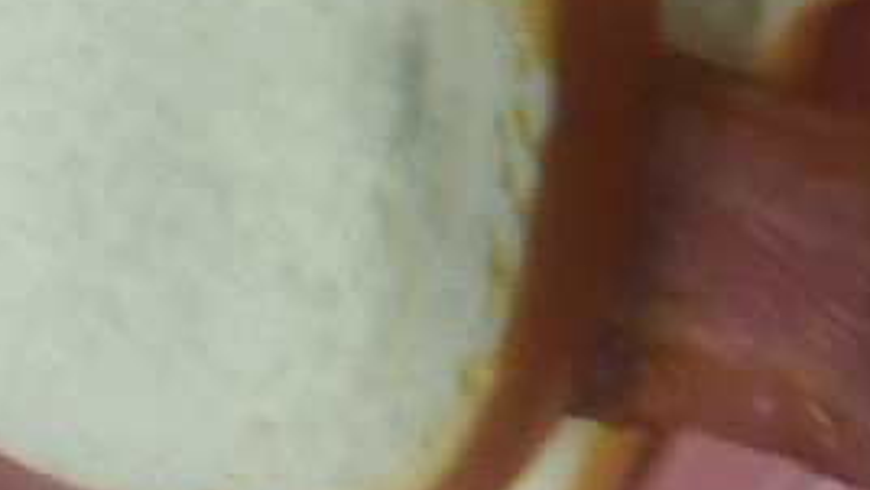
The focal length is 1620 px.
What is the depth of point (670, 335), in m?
0.18
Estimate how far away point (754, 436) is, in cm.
18.0
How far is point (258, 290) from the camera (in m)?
0.18
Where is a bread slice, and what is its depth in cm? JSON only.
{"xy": [189, 30], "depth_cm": 17.6}
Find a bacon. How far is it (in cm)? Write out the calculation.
Position in the image: (813, 293)
Edges: (761, 449), (853, 121)
Size in the image = √((853 - 761)² + (449 - 121)²) = 341 px
Real size ≈ 3.8 cm
Distance = focal length · real size / size in the image = 1620 · 3.8 / 341 = 18.1 cm
